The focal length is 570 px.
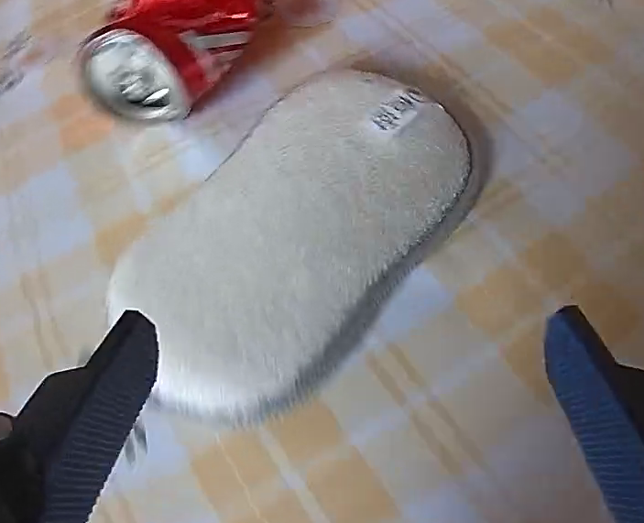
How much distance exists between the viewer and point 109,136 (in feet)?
0.820

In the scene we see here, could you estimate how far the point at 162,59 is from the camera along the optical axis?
0.683 feet

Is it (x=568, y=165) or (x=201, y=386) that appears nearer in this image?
(x=201, y=386)

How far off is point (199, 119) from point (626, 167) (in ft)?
0.619

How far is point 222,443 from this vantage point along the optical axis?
17.1 cm

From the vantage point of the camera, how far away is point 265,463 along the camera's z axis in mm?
167

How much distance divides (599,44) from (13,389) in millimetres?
307

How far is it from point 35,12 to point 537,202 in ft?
1.124

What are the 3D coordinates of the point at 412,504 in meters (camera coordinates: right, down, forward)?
(0.026, 0.073, 0.155)

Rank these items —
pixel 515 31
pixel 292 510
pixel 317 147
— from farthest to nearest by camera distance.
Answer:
pixel 515 31
pixel 317 147
pixel 292 510

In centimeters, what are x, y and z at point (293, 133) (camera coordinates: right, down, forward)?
(-1.1, -4.8, 20.9)

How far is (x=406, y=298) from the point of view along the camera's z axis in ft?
0.624

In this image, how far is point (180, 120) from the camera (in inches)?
9.79

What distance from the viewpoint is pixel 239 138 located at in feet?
0.781

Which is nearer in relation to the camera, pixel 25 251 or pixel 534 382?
pixel 534 382

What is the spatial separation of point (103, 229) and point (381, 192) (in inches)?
4.53

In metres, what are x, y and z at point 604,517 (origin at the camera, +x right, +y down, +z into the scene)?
(0.082, 0.081, 0.142)

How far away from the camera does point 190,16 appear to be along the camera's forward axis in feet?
0.708

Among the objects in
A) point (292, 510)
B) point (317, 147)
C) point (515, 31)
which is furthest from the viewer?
point (515, 31)

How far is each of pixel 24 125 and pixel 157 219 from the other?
113 mm

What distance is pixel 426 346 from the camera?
0.592 feet

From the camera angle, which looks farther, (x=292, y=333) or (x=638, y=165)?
(x=638, y=165)

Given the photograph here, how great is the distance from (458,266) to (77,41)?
0.847 feet
